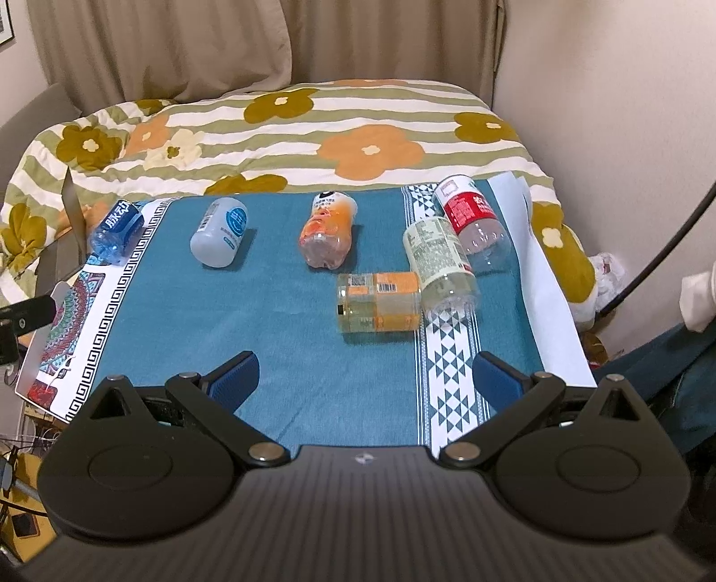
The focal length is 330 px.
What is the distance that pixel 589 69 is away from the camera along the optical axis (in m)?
0.624

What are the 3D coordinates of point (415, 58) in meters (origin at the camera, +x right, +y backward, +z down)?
(0.230, -1.218, -0.955)

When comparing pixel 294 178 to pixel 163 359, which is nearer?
pixel 163 359

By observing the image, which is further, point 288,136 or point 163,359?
point 288,136

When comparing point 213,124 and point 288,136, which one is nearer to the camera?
point 288,136

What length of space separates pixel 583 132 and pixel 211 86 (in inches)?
57.95

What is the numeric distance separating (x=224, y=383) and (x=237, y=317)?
270 millimetres

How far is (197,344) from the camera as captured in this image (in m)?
0.333

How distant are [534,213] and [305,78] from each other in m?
1.161

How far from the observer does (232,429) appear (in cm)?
6.3

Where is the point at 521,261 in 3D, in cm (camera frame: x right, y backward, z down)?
(18.6, -36.2, -1.9)

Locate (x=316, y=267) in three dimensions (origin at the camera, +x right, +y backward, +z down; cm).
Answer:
(-5.4, -38.4, -1.2)

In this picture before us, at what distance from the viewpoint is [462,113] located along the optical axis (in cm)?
100.4

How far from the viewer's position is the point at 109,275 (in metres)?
0.395

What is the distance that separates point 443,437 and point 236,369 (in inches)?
9.02

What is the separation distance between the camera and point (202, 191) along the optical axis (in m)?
0.801

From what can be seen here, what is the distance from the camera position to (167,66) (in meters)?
1.125

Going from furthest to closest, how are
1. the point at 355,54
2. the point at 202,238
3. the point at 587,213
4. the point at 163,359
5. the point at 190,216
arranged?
the point at 355,54, the point at 587,213, the point at 190,216, the point at 202,238, the point at 163,359

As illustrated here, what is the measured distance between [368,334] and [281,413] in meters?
0.118

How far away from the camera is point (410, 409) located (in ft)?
0.949

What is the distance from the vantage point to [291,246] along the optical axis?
1.358ft

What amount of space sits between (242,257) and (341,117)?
740 millimetres

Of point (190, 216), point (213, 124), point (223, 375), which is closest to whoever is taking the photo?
point (223, 375)
